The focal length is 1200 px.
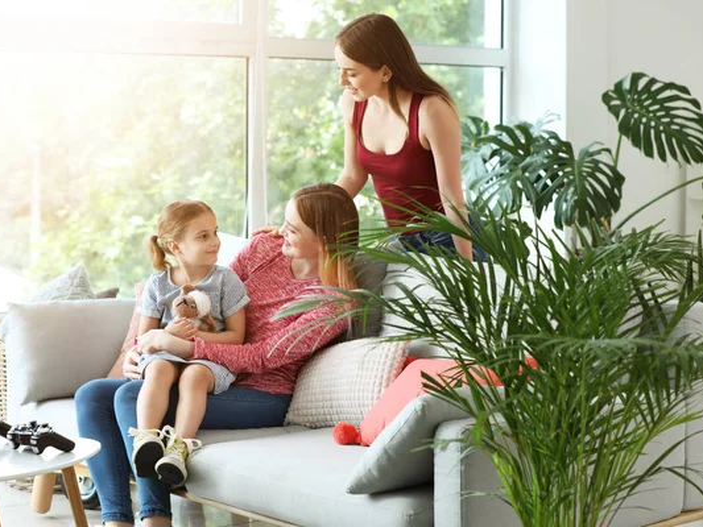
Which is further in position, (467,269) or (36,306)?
(36,306)

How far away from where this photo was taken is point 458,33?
5983mm

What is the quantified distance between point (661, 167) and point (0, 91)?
346 centimetres

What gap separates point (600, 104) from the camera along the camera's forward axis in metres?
6.02

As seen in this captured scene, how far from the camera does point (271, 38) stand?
534 centimetres

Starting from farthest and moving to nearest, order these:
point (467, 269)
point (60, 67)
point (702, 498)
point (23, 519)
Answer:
point (60, 67), point (23, 519), point (702, 498), point (467, 269)

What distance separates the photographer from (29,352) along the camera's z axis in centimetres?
367

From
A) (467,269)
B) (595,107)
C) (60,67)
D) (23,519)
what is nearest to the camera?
(467,269)

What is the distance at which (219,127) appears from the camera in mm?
5318

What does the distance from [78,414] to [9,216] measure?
1.78m

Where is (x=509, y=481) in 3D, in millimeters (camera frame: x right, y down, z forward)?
(316, 436, 2406)

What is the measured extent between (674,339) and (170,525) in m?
1.36

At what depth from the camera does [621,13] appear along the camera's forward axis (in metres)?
6.09

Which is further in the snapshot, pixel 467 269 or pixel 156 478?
pixel 156 478

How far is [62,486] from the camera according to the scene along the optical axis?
3976mm

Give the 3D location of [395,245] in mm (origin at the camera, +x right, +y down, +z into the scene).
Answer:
(110, -45, 3033)

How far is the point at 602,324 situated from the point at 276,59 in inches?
137

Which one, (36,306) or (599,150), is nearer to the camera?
(36,306)

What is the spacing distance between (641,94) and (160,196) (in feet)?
6.99

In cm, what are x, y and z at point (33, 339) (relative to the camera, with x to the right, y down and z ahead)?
(-98, 23, 368)

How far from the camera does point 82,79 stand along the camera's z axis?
5.00 metres

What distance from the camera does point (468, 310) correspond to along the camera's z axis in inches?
89.8

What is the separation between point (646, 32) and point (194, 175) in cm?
253
